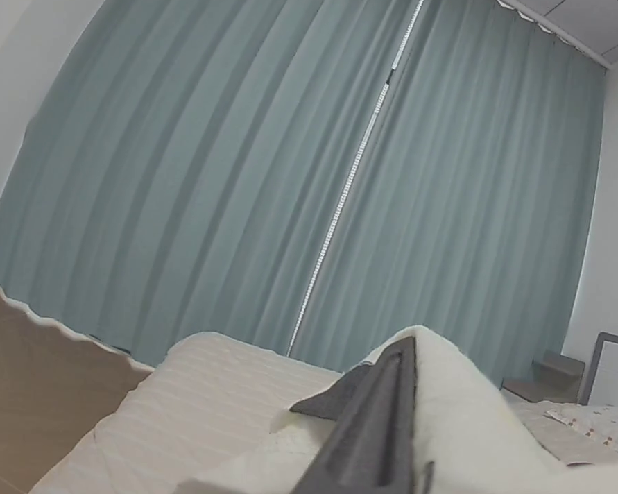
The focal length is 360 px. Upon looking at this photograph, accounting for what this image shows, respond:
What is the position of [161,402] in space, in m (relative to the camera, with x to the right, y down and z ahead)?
(-0.363, 0.378, 0.878)

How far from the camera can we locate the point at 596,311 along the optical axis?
173.1 centimetres

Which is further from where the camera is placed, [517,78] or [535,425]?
[517,78]

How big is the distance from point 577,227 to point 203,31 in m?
2.600

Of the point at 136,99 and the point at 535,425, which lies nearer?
the point at 535,425

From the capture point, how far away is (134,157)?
5.874 ft

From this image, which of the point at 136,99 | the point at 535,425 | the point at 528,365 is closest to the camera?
the point at 535,425

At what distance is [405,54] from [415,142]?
0.545 metres

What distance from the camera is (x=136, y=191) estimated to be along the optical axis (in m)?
1.801

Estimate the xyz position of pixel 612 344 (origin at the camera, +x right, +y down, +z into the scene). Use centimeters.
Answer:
(158.1, 64.3, 153.1)

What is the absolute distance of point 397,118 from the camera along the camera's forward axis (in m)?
1.829

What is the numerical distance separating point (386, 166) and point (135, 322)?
59.41 inches

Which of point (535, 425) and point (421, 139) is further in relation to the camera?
point (421, 139)

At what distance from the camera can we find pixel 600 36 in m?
1.698

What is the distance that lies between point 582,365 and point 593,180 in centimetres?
126.2

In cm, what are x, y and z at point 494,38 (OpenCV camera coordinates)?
(117.4, -135.4, 186.9)

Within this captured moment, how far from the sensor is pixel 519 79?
1.882m

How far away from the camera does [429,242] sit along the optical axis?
186.7 cm

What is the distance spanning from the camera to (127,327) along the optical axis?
1837 millimetres

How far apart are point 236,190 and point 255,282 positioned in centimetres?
45.1

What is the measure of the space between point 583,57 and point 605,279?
1724mm

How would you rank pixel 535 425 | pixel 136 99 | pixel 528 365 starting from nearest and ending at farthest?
pixel 535 425, pixel 136 99, pixel 528 365

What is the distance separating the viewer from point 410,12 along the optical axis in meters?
1.822
